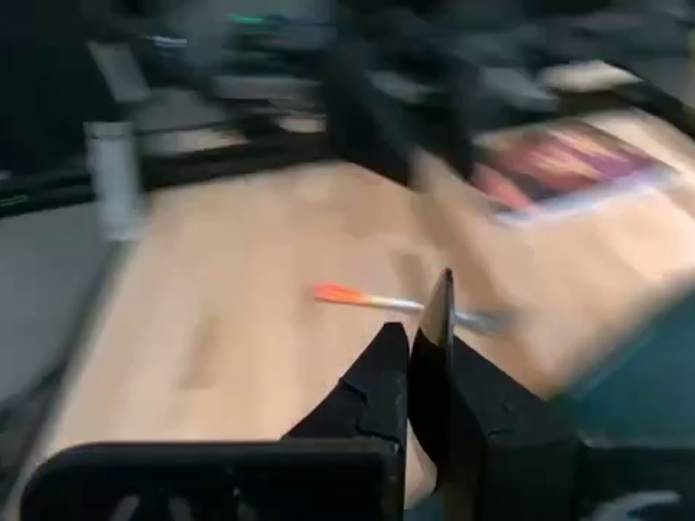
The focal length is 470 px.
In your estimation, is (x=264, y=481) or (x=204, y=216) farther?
(x=204, y=216)

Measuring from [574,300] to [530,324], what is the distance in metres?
0.05

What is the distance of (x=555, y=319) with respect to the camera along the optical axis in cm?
40.7

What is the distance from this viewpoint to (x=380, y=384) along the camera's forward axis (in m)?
0.07

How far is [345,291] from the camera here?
47.3 cm

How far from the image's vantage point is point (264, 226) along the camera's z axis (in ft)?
1.92

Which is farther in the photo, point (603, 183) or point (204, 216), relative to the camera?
point (204, 216)

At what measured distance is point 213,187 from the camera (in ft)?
2.23

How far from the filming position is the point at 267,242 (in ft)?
1.83

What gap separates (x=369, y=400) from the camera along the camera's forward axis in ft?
0.22

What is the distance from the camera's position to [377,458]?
0.03m

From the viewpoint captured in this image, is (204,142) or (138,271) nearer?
(138,271)

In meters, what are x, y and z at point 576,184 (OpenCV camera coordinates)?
(0.272, -0.090, 0.545)

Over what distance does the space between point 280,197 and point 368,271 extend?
0.20m

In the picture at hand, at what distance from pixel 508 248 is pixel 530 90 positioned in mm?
243

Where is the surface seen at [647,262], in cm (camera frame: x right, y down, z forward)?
(29.0, 0.2, 43.9)

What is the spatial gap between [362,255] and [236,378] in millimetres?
186

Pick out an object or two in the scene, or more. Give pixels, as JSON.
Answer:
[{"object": "thin dark spoon", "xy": [436, 326]}]
